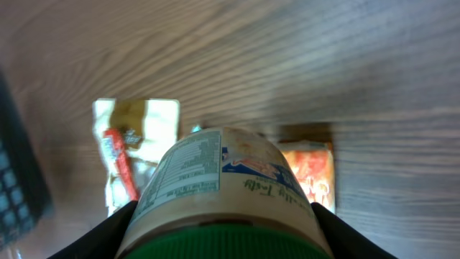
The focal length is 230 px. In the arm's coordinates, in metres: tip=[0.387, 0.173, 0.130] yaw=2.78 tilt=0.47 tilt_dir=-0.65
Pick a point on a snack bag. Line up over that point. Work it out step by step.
Snack bag: at (134, 126)
Going straight down, the gripper lands at: (295, 125)
Offset right in the image ≈ -0.194 m
Offset up in the image ≈ -0.024 m
Image right, in the arm's axes = (cos(yaw), sin(yaw)) = (cos(2.78), sin(2.78)) = (-0.935, 0.354)
Image up, in the arm's axes = (-sin(yaw), cos(yaw)) = (-0.354, -0.935)
Move = offset right · image right + offset up · image up = -0.194 · (-0.935, 0.354) + (-0.024) · (-0.354, -0.935) = (0.190, -0.046) m
Target = tip + move = (0.387, 0.173) + (0.190, -0.046) = (0.577, 0.127) m
Length of the move = √(0.190² + (-0.046)²) = 0.195 m
Lined up already (within 0.02 m)? 0.195 ≥ 0.02, so no
